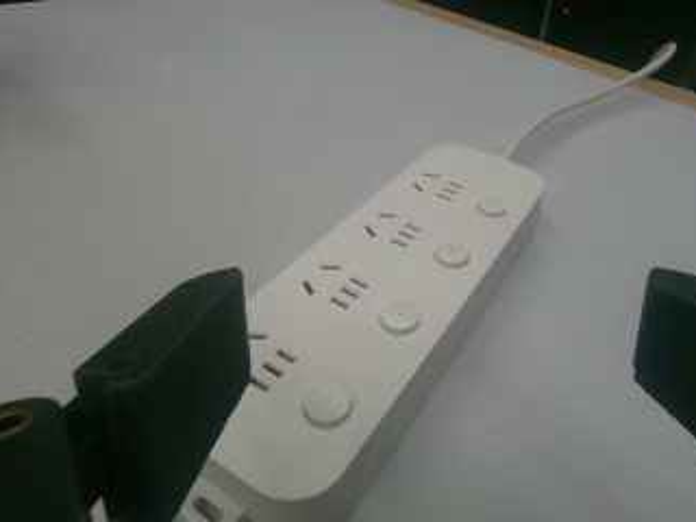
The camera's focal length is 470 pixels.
sensor-to-strip near (x=396, y=316) distance = 16.8 cm
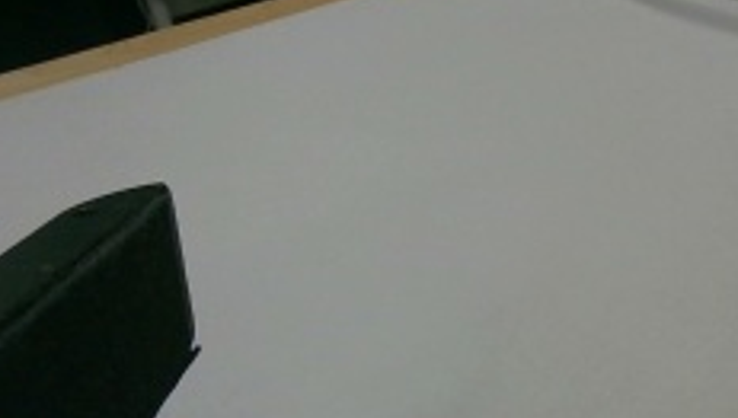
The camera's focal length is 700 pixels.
sensor-to-spot at (x=113, y=4) distance = 188.0 cm
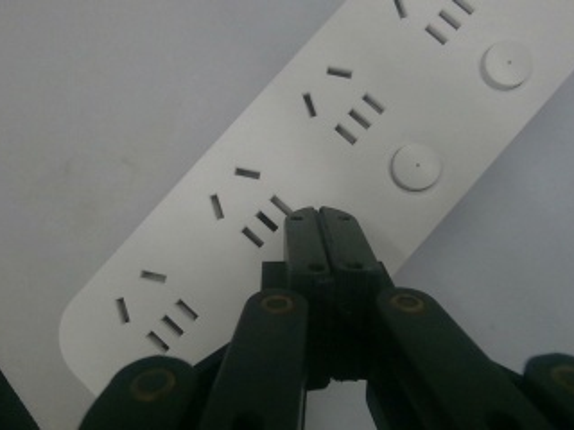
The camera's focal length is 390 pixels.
sensor-to-spot at (x=171, y=300) distance = 11.7 cm
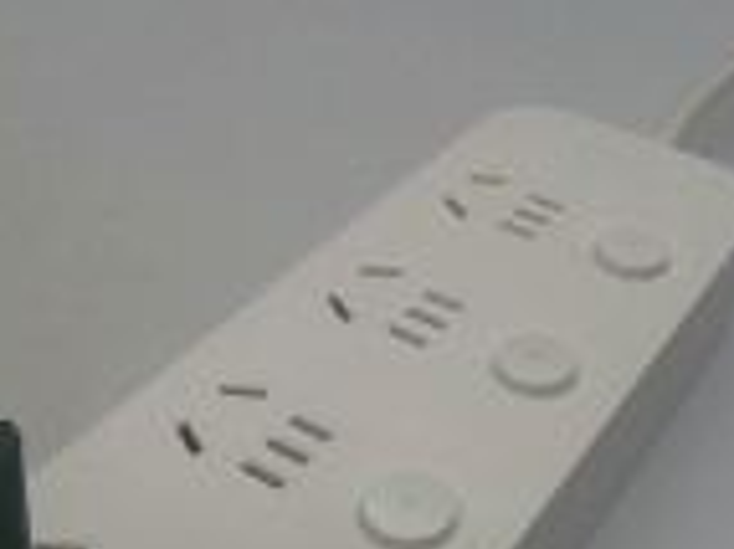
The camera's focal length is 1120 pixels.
sensor-to-spot at (x=223, y=197) distance = 28.7 cm
